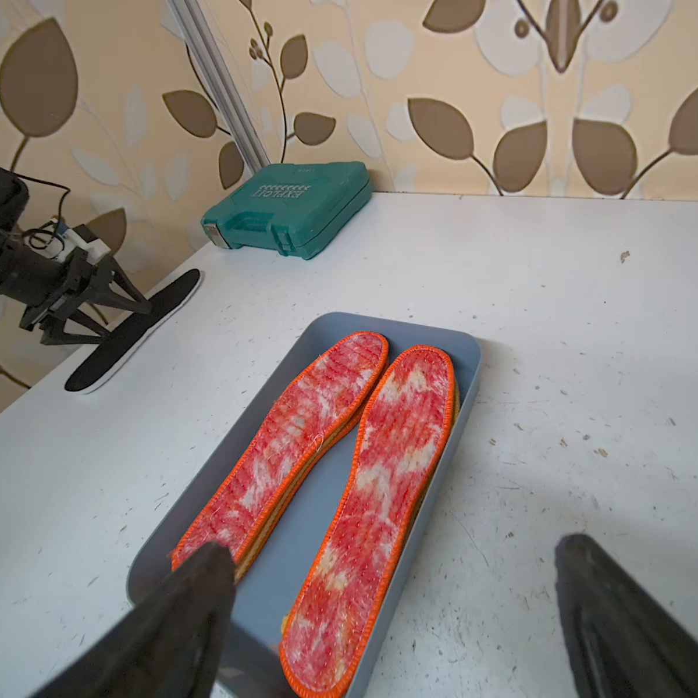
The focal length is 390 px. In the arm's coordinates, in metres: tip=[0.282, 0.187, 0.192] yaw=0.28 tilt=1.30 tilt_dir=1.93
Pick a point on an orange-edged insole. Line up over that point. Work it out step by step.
Orange-edged insole: at (411, 405)
Going straight down, the gripper lands at: (478, 694)
Gap right in the image: about -0.024 m
Gap up in the image: about 0.167 m
Image right, in the arm's axes = (cos(yaw), sin(yaw)) = (cos(0.28), sin(0.28)) = (0.961, 0.276)
Image up, in the arm's axes = (-sin(yaw), cos(yaw)) = (-0.276, 0.961)
Move = gap right * image right + gap up * image up = -0.024 * (0.961, 0.276) + 0.167 * (-0.276, 0.961) = (-0.069, 0.154) m
Target = tip + move = (0.282, 0.187) + (-0.069, 0.154) = (0.213, 0.341) m
Distance to move = sqrt((-0.069)^2 + 0.154^2) = 0.169 m
Lined up to begin with (within 0.02 m)? 0.169 >= 0.02, so no
